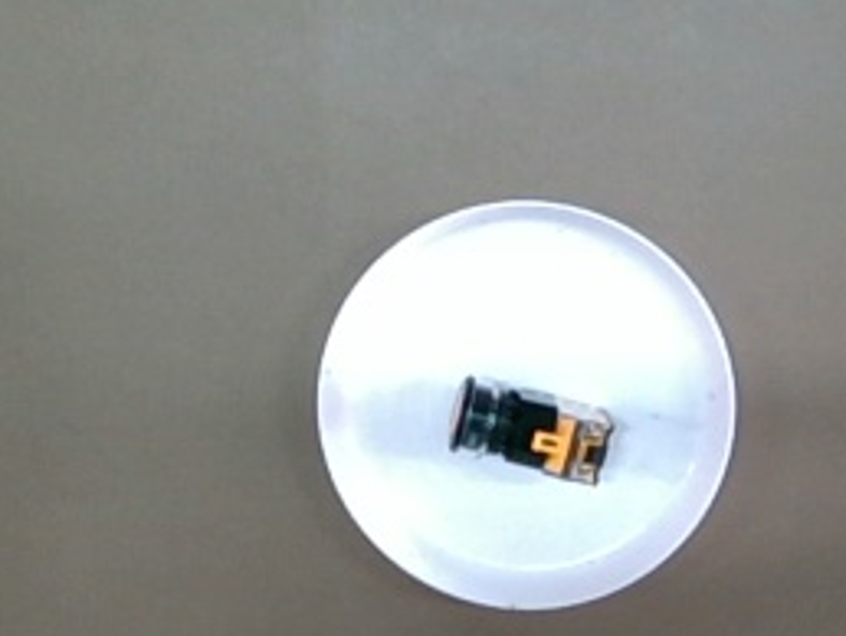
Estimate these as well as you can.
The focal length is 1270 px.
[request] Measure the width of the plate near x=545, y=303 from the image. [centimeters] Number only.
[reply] 18.5
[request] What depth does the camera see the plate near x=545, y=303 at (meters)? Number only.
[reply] 0.573
